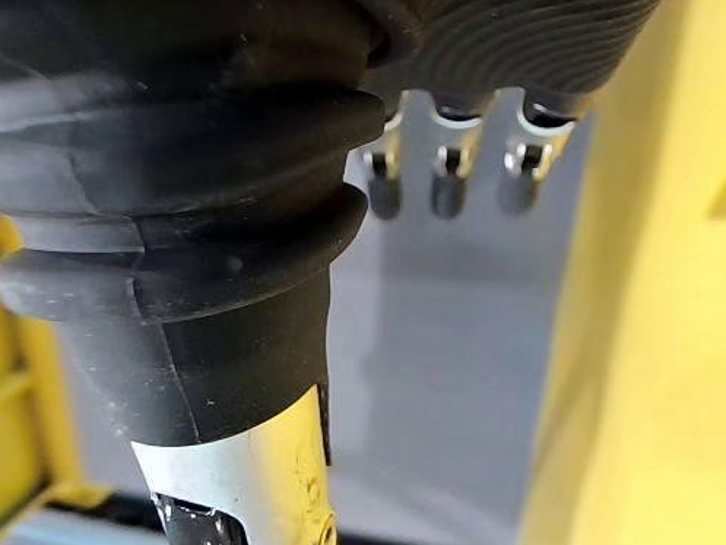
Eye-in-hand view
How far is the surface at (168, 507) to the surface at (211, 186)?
Roughly 63 millimetres.
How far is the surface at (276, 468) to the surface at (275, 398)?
Roughly 16 millimetres.
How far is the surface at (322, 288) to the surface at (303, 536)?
Roughly 52 millimetres.
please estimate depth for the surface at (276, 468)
It's 81 millimetres away.
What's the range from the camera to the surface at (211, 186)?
Depth: 50 millimetres.
